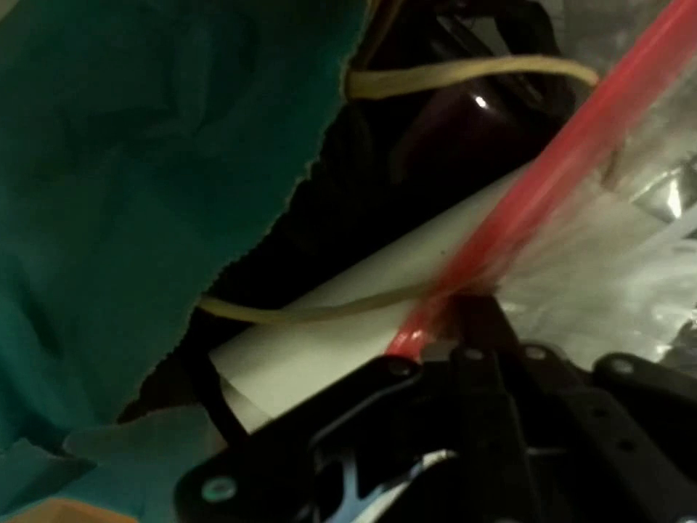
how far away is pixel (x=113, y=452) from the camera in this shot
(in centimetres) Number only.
18.1

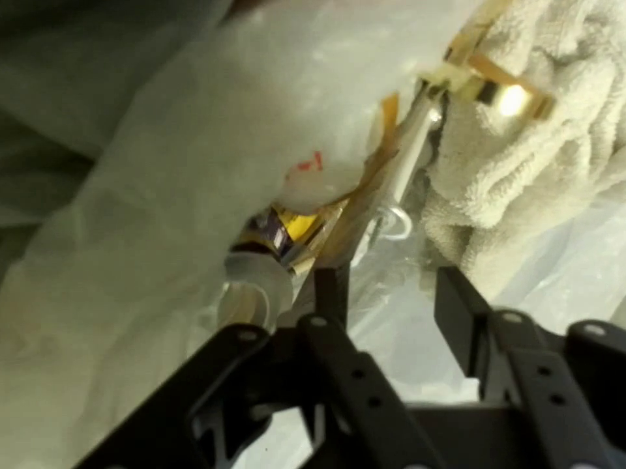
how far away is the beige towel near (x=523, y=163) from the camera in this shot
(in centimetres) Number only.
19.2

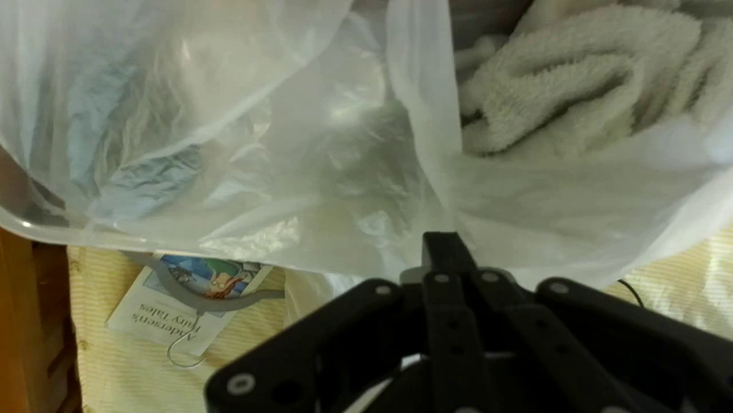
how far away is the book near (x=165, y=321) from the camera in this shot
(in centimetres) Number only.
53.0

